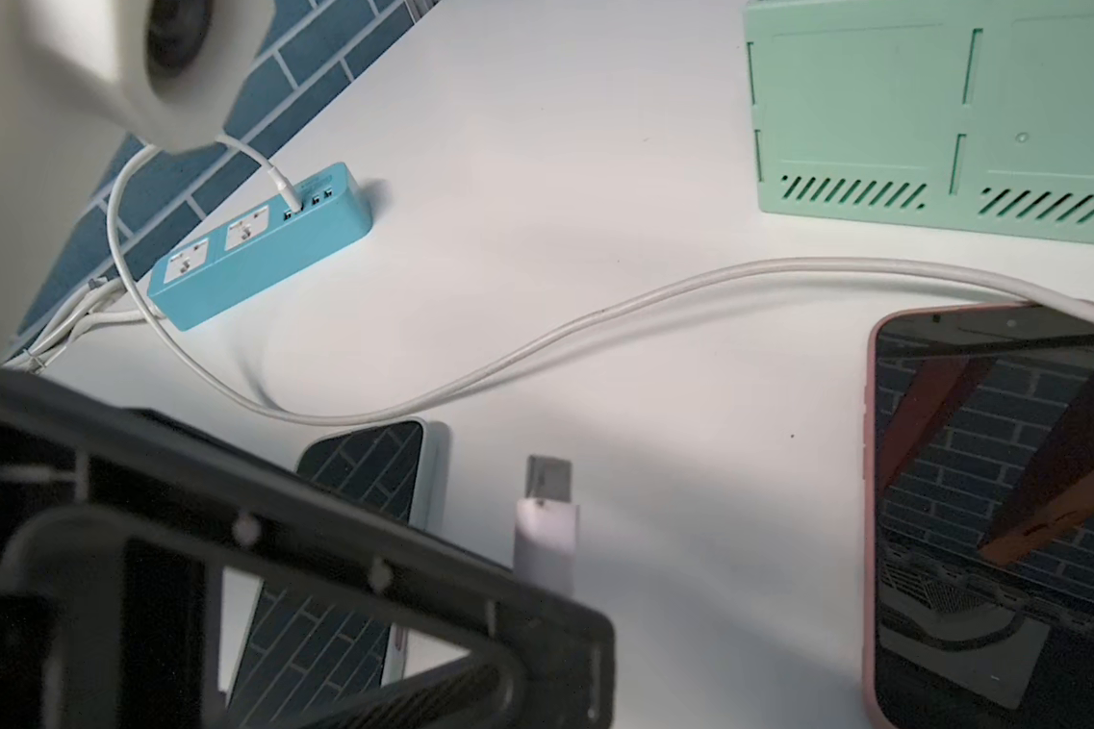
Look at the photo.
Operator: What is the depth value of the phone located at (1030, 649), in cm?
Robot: 17.7
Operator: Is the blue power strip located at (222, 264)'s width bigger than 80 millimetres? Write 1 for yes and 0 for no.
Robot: 0
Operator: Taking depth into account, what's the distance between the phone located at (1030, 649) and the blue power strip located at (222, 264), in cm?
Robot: 46.6
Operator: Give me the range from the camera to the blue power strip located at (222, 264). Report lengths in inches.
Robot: 17.4
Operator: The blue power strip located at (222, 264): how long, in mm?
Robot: 160
